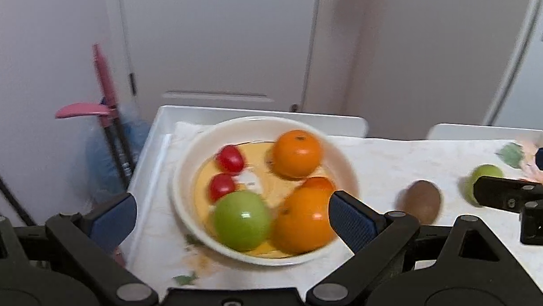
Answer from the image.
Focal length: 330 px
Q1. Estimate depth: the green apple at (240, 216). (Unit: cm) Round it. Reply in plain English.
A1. Along the camera's viewing axis, the green apple at (240, 216) is 28 cm out.

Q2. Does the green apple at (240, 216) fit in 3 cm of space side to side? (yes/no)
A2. no

